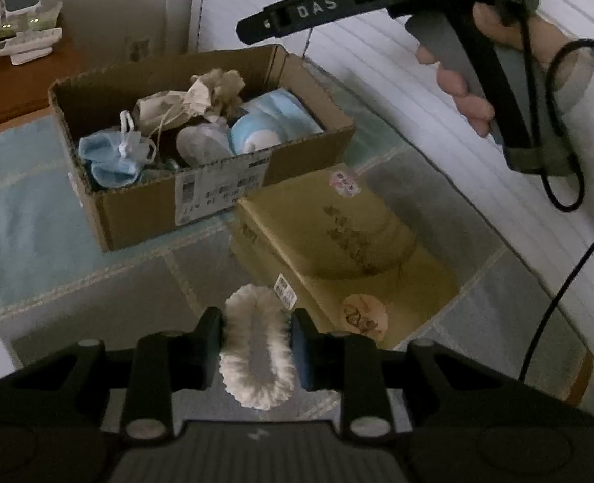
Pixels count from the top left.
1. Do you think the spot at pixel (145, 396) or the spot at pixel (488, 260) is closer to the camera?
The spot at pixel (145, 396), it seems.
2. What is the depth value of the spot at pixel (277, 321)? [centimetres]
I'd say 15.4 centimetres.
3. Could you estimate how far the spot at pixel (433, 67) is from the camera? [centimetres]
I'd estimate 38.3 centimetres.
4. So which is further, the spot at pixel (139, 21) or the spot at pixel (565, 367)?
The farther one is the spot at pixel (139, 21).
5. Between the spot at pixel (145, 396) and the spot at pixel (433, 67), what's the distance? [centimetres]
My estimate is 43.1 centimetres.
